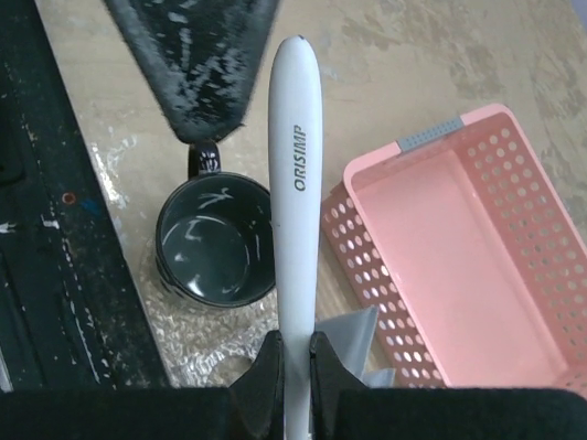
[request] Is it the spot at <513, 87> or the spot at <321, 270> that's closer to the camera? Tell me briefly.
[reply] Going with the spot at <321, 270>.
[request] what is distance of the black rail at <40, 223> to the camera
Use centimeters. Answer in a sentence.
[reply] It's roughly 36.0 centimetres from the lens.
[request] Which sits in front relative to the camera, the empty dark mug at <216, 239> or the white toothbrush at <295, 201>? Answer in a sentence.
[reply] The white toothbrush sits closer.
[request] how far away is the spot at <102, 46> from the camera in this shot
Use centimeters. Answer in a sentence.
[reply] I'd estimate 41.7 centimetres.
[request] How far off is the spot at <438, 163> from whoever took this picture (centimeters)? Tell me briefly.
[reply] Maybe 51.1 centimetres.
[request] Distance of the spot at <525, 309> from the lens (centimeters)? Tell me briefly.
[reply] About 50.1 centimetres.
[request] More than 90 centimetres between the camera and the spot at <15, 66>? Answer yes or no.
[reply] No
